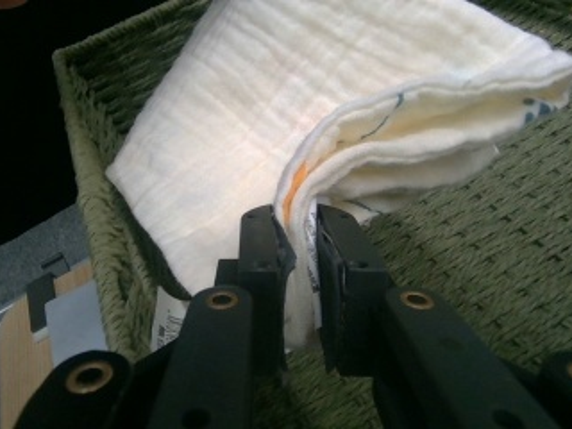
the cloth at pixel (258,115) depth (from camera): 15.3 centimeters
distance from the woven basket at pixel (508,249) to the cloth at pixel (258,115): 16.0 centimeters
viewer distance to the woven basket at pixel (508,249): 22.1 centimeters
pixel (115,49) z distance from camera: 23.0 centimeters
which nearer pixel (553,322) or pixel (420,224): Pixel (553,322)
